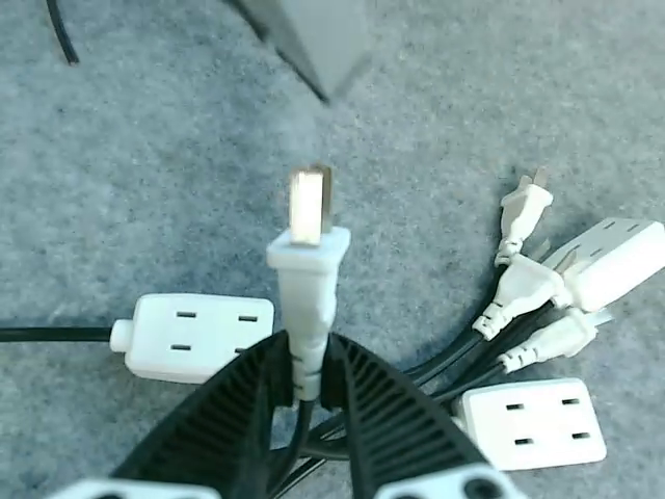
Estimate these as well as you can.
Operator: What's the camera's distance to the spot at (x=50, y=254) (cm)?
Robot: Roughly 19.7 centimeters.
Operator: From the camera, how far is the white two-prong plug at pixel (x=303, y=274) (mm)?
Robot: It's 102 millimeters away.
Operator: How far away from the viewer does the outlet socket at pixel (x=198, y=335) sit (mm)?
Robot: That's 172 millimeters.
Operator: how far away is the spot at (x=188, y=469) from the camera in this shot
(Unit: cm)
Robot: Looks like 7.9 centimeters.
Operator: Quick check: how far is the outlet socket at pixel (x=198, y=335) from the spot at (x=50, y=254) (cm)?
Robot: Somewhere around 8.0 centimeters.
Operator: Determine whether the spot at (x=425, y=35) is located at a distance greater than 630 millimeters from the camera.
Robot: No.
